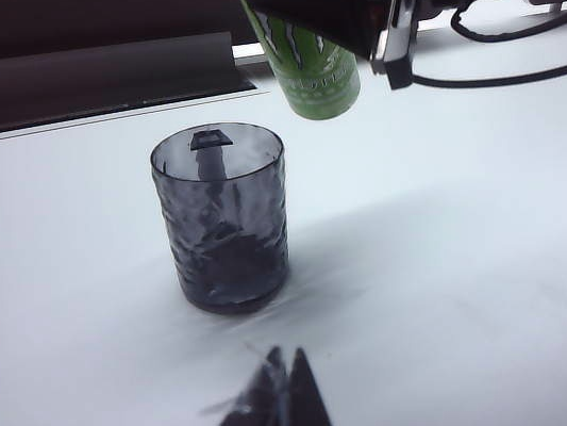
Along the gripper's pointing direction, how far is the fingertip plane from the can?

22.5 cm

